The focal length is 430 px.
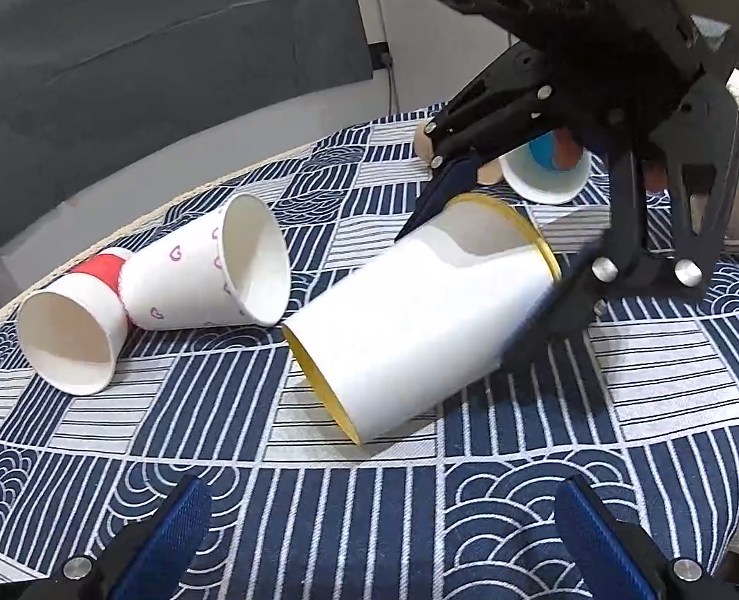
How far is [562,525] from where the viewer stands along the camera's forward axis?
0.315ft

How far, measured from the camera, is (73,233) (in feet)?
2.871

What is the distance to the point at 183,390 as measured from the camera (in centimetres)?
20.7

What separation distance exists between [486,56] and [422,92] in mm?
276

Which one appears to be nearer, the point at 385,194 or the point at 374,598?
the point at 374,598

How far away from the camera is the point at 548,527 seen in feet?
0.391

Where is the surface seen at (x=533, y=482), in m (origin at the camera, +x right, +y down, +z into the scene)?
(0.059, 0.064, 0.135)

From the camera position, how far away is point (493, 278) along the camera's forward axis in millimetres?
137

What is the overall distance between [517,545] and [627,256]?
99 millimetres

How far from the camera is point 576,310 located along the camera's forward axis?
0.416 ft

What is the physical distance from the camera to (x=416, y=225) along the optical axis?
192 mm

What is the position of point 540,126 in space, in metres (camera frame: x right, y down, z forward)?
(0.073, -0.078, 0.165)

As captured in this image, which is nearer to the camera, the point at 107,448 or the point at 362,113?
the point at 107,448

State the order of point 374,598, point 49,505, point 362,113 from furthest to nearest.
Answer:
1. point 362,113
2. point 49,505
3. point 374,598

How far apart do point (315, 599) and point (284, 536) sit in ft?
0.091

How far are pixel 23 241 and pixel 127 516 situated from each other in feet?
3.369

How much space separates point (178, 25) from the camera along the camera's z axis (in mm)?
808

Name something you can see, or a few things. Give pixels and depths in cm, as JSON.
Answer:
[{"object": "red-banded cup", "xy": [80, 325], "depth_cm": 21.6}, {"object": "heart-print cup", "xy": [208, 269], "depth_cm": 20.0}, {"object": "blue-and-white patterned tablecloth", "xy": [312, 532], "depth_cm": 13.4}]
